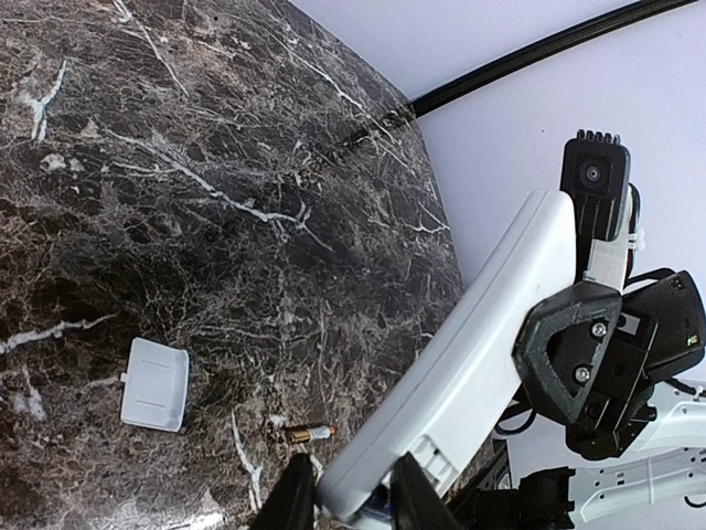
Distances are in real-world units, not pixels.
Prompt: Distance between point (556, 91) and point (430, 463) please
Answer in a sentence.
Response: I'd say 78.8 centimetres.

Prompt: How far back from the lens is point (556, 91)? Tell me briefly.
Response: Estimated at 63.1 centimetres.

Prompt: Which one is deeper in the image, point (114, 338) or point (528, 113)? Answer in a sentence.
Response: Point (528, 113) is more distant.

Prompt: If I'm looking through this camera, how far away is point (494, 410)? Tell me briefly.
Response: Maybe 11.7 centimetres.

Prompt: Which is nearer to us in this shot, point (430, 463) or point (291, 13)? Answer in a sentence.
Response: That would be point (430, 463).

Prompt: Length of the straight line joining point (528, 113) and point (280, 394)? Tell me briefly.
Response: Estimated: 71.3 centimetres.

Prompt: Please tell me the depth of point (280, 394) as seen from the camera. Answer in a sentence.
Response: It's about 26.4 centimetres away.

